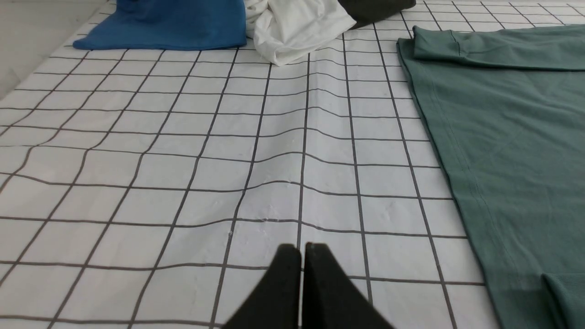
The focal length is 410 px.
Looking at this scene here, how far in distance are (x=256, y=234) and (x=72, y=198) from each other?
15.8 centimetres

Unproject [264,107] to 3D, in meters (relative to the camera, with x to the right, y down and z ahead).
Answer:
(-0.032, -0.066, 0.437)

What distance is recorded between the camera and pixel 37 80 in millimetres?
479

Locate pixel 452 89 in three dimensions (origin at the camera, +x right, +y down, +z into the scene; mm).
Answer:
(173, -87, 452)

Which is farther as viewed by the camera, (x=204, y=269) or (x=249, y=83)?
(x=249, y=83)

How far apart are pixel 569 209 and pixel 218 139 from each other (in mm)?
297

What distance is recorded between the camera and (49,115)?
1.379ft

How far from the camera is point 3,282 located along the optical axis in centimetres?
26.6

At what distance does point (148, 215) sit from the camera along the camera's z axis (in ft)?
1.03

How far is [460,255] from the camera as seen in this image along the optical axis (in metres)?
0.29

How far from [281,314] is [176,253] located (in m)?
0.22

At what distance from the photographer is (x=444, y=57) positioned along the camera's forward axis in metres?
0.50

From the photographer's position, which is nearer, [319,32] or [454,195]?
[454,195]

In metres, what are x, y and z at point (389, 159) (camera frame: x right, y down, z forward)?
(0.085, -0.009, 0.367)

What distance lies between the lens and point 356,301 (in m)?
0.08

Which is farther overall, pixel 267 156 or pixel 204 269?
pixel 267 156

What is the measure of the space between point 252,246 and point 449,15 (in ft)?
1.82

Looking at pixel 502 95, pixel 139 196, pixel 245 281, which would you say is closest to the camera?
pixel 245 281

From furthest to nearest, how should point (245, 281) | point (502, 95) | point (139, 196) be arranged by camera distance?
point (502, 95), point (139, 196), point (245, 281)

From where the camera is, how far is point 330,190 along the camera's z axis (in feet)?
1.09

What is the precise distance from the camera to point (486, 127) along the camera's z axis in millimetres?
398

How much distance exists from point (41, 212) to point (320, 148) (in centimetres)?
22.5

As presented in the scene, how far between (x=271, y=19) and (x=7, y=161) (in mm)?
348
